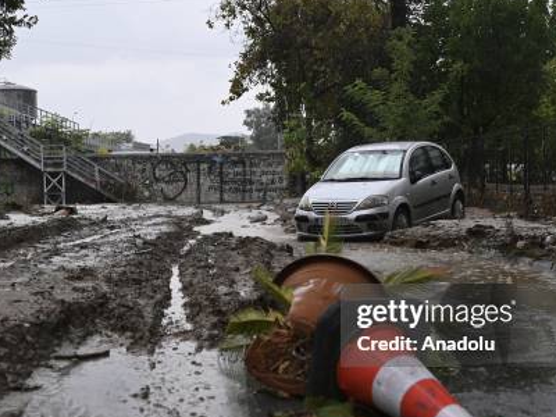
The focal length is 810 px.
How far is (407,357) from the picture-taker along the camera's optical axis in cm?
400

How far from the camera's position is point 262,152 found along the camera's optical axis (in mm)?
42718

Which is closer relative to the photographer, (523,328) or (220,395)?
(220,395)

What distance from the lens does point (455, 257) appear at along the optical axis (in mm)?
11302

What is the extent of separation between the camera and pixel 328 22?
2712cm

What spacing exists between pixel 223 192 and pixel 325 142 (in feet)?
55.4

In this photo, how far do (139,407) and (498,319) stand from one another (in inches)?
141

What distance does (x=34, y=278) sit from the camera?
28.0ft

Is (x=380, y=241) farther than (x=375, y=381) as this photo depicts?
Yes

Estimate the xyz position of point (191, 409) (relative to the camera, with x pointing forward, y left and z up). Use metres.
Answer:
(4.37, 0.47, -1.09)

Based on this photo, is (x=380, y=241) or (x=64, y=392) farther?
(x=380, y=241)

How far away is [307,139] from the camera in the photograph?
26438 mm

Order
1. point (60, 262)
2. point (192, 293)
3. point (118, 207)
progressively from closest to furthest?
1. point (192, 293)
2. point (60, 262)
3. point (118, 207)

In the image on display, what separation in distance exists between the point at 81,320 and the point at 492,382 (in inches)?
137

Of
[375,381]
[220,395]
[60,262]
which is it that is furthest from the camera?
[60,262]

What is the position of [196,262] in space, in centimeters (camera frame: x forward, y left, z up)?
(1081, 109, -72)

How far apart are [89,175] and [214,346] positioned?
37362 mm

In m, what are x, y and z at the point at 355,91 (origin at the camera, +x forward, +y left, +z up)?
(21.71, -2.05, 3.12)

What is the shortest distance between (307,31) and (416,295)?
21354mm

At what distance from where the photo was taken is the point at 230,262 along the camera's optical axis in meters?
10.5

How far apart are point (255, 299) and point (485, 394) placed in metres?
2.76

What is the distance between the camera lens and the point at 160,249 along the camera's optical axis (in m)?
12.5

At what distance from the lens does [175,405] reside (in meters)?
4.45
